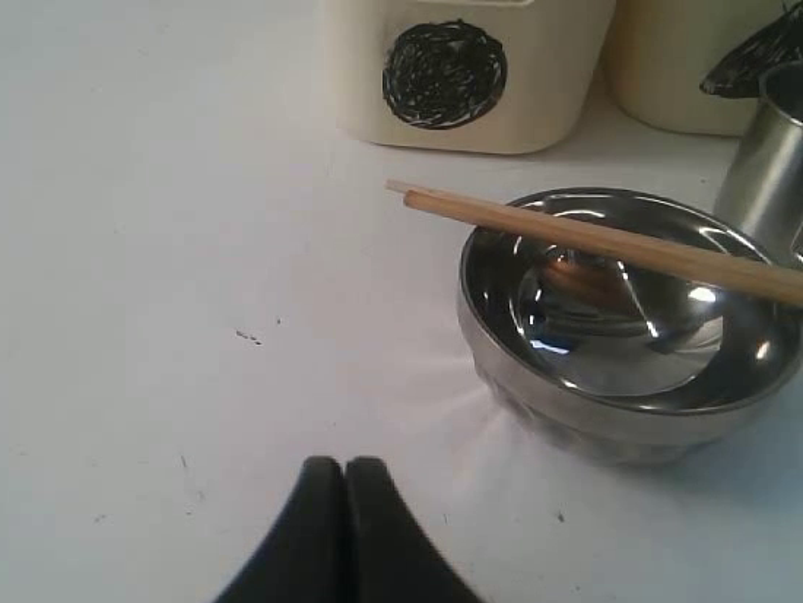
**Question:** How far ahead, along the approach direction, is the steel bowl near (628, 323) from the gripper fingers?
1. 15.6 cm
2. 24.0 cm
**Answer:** 1.

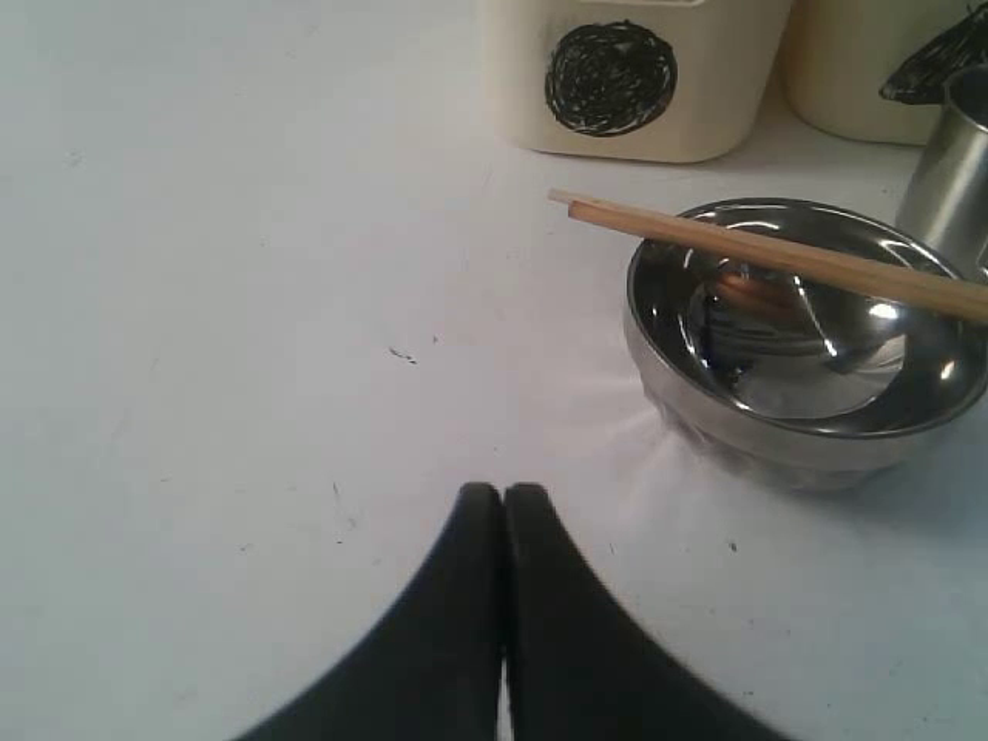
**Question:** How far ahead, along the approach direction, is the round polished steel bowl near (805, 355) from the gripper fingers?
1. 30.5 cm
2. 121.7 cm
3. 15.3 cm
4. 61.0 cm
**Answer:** 3.

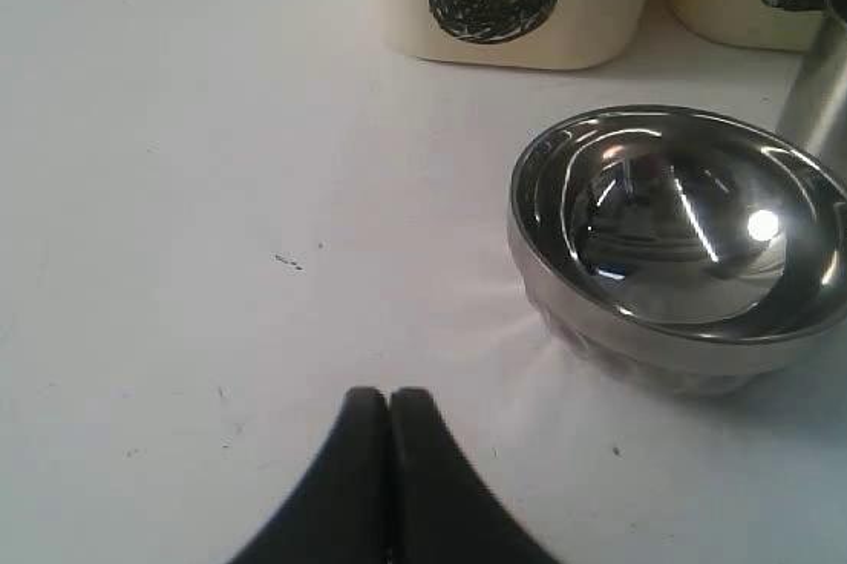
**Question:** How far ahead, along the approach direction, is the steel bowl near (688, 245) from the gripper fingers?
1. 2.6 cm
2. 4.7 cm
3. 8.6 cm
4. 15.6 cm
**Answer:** 4.

